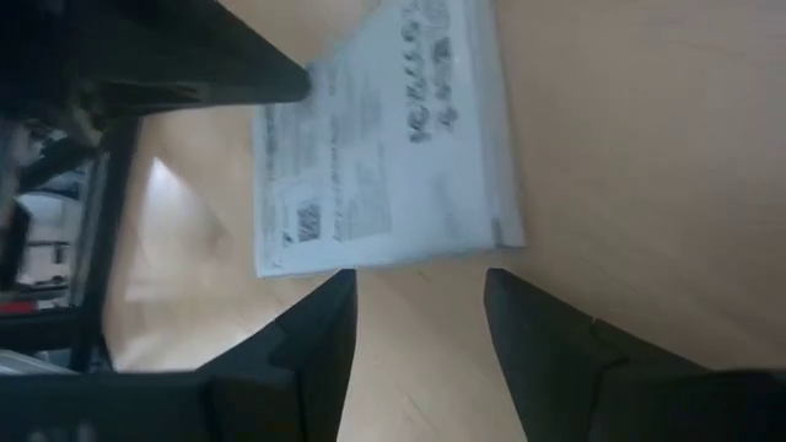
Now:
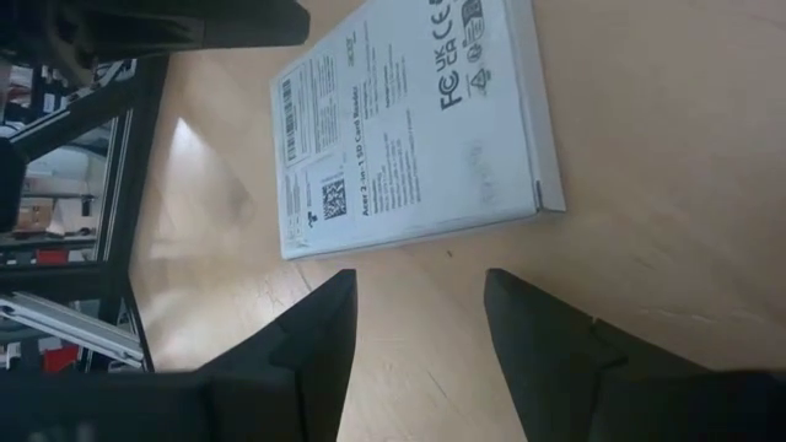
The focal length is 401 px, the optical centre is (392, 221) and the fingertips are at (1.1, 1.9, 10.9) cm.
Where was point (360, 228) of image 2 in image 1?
[333, 252]
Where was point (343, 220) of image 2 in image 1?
[316, 243]
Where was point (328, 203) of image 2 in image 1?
[303, 226]
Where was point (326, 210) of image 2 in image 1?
[300, 233]
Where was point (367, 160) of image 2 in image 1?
[342, 187]
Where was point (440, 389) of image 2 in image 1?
[416, 408]
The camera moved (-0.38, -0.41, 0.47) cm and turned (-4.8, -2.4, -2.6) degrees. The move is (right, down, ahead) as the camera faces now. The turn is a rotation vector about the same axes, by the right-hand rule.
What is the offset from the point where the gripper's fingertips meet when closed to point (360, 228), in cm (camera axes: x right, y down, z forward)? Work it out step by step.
Match in image 1: (333, 252)
Lens distortion: small
Corrected for the turn = (333, 252) rotated by (4.8, 2.4, 2.6) degrees = (350, 216)
Parallax in y = 216 - 228 = -12 px
Pixels from centre = 216 - 221 = -5 px
Depth = (focal length × move down - pixels from centre × move ahead) / parallax = (401 × (-0.41) - (-5) × 0.47) / (-12) = (-164.41 - (-2.35)) / (-12) = -162.06 / (-12) = 13.5 cm
Right of the camera = (x - centre x) × depth / focal length = (360 - 392) × 13.5 / 401 = -1.1 cm
Down from the camera = (y - centre y) × depth / focal length = (228 - 221) × 13.5 / 401 = 0.2 cm
From the fingertips = (right, down, depth) - fingertips = (-1.1, 0.2, 13.5) - (1.1, 1.9, 10.9) = (-2.2, -1.7, 2.6) cm
Is that point where the fingertips would close? no
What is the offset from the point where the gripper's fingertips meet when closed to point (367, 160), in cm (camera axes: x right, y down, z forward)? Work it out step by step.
Match in image 1: (342, 187)
Lens distortion: small
Corrected for the turn = (342, 187) rotated by (4.8, 2.4, 2.6) degrees = (361, 151)
Parallax in y = 151 - 160 = -9 px, too small to triangulate
Estimated depth ≈ 13.6 cm
Right of the camera = (x - centre x) × depth / focal length = (367 - 392) × 13.6 / 401 = -0.8 cm
Down from the camera = (y - centre y) × depth / focal length = (160 - 221) × 13.6 / 401 = -2.1 cm
From the fingertips = (right, down, depth) - fingertips = (-0.8, -2.1, 13.6) - (1.1, 1.9, 10.9) = (-1.9, -4.0, 2.7) cm
Is that point where the fingertips would close? no
